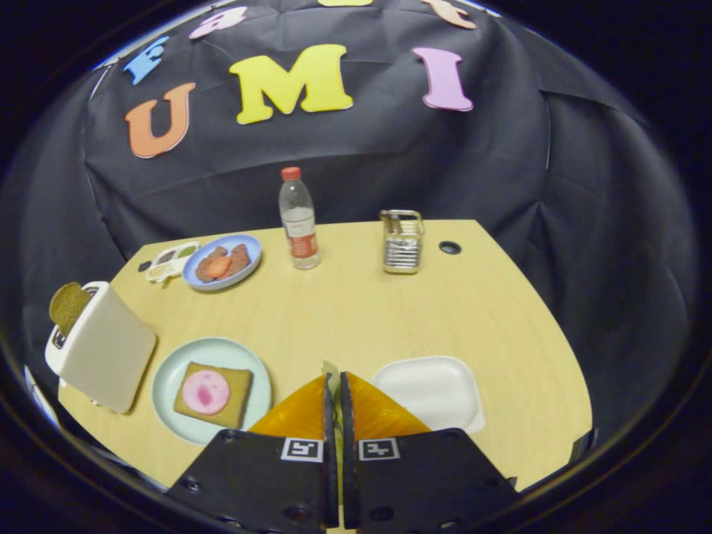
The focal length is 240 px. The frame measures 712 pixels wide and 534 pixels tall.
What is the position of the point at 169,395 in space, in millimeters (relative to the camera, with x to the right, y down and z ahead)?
(-281, 226, 222)

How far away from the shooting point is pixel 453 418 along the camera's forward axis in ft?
0.701

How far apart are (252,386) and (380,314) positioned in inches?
9.42

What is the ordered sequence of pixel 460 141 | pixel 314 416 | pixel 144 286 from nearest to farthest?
pixel 314 416
pixel 144 286
pixel 460 141

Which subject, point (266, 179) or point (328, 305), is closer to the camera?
point (328, 305)

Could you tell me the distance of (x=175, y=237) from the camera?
0.717m

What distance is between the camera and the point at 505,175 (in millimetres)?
700

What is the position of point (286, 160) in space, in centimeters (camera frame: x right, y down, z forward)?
(-20.9, -38.0, 64.9)

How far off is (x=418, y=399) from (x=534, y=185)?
3.235ft

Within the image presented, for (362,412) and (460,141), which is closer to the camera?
(362,412)

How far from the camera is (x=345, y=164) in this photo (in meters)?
0.676

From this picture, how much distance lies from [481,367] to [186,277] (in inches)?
24.40

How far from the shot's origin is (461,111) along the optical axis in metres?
0.560

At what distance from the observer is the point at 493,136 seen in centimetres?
60.5

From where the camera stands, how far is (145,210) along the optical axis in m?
0.616

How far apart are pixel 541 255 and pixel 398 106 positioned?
80.6 centimetres

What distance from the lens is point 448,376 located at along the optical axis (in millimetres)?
271

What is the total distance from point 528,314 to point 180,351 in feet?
2.067

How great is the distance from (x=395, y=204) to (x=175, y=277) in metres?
0.718

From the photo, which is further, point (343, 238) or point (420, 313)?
point (343, 238)

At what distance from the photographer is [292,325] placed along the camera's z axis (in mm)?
371

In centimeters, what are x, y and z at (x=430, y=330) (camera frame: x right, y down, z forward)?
(12.1, 11.6, 35.9)

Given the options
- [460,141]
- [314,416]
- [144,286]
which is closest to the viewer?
[314,416]
